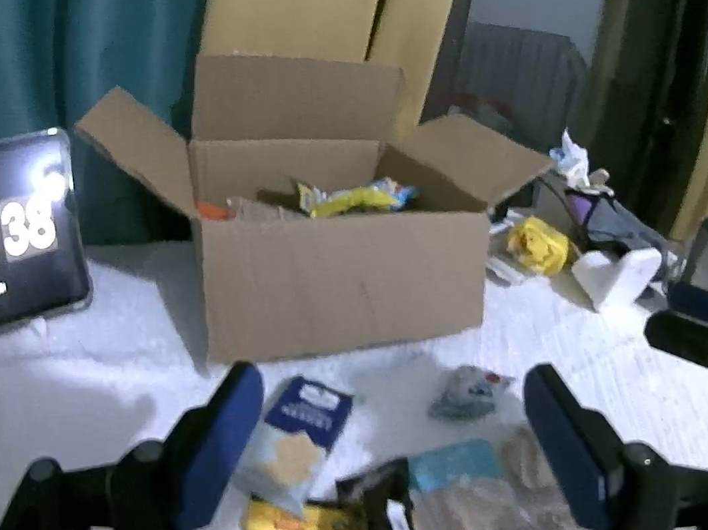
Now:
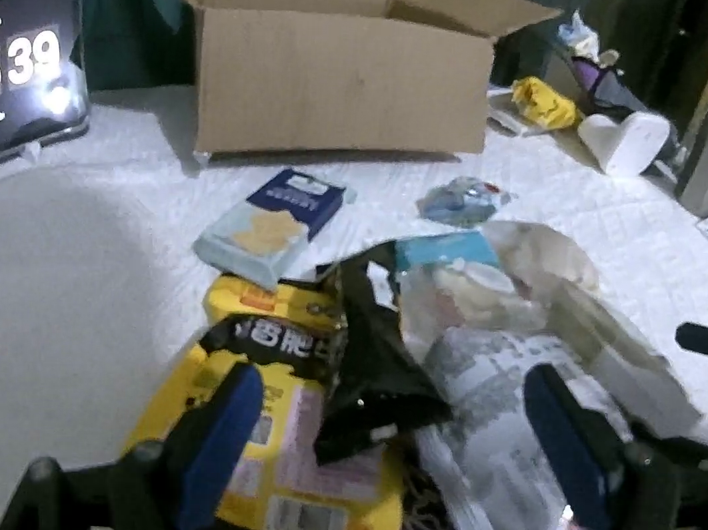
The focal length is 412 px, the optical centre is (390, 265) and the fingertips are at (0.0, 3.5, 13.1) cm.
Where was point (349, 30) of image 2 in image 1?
[349, 237]
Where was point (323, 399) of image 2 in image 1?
out of view
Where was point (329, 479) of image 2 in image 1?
out of view
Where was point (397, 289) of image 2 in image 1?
[412, 519]
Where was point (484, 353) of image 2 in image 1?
out of view
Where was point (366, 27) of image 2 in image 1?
[365, 230]
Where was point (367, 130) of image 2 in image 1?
[371, 331]
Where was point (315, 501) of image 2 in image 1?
out of view
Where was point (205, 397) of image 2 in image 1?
out of view
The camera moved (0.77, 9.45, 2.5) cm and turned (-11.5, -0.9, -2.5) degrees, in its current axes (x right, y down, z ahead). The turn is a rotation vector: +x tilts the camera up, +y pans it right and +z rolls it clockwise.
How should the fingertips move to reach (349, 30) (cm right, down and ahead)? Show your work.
In image 1: (349, 237)
Lens distortion: too large to triangulate
Estimated depth ≈ 27.8 cm
Right of the camera ≈ -3.1 cm
Down from the camera ≈ -18.1 cm
From the fingertips = (right, down, depth) − fingertips = (-3.1, -18.1, 27.8) − (0.0, 3.5, 13.1) = (-3.1, -21.6, 14.7) cm
Between the fingers? no
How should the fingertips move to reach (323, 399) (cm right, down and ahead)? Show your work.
In image 1: out of view, so can't triangulate
Estimated depth ≈ 16.3 cm
Right of the camera ≈ -2.8 cm
Down from the camera ≈ 5.6 cm
From the fingertips = (right, down, depth) − fingertips = (-2.8, 5.6, 16.3) − (0.0, 3.5, 13.1) = (-2.8, 2.1, 3.2) cm
Between the fingers? no
